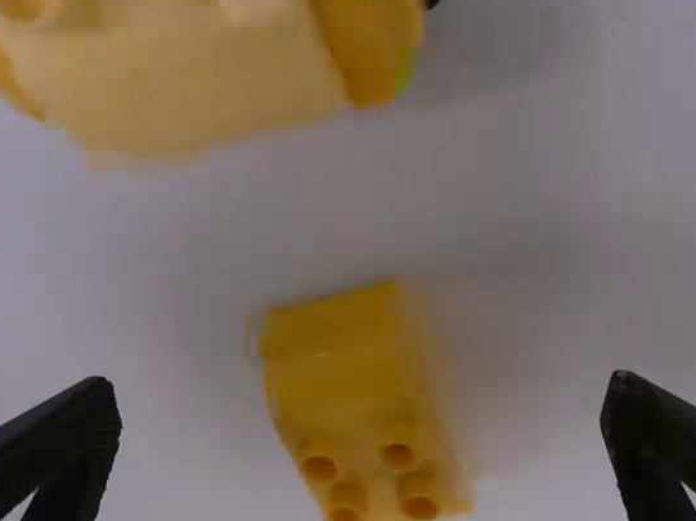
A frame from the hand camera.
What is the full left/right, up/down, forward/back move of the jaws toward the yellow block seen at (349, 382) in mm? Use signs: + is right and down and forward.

-2, -2, 3

